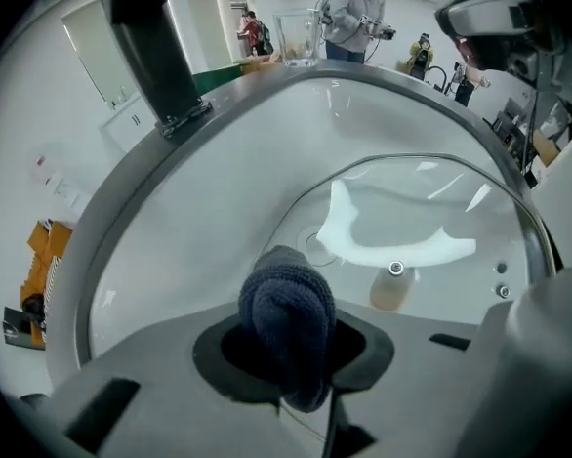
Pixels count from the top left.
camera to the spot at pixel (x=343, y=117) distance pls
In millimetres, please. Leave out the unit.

192

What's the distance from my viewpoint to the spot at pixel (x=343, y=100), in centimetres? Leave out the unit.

17.7

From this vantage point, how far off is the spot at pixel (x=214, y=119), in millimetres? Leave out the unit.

96

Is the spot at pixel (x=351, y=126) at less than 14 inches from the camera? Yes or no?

yes

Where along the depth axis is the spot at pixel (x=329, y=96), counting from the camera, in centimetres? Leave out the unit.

17.4

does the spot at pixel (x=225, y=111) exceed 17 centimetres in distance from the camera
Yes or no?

no

